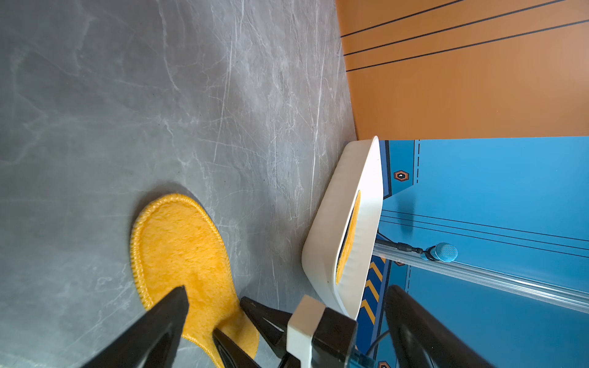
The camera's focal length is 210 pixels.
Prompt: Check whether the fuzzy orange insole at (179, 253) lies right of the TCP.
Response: No.

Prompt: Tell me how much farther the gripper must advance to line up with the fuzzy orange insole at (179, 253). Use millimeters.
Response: 71 mm.

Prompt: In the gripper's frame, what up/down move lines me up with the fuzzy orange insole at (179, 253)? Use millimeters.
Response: Down 45 mm.

